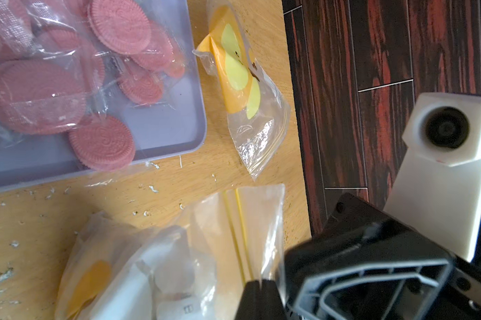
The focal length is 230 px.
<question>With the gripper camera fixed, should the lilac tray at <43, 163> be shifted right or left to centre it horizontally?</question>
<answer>Right.</answer>
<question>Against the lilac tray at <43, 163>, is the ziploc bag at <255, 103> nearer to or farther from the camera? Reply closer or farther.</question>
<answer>Farther.</answer>
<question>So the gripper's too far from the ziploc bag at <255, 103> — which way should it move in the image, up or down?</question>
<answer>Up.</answer>
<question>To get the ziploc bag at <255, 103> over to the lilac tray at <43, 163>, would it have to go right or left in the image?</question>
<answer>Left.</answer>
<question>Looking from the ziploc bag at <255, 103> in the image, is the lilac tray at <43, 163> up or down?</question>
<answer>Down.</answer>
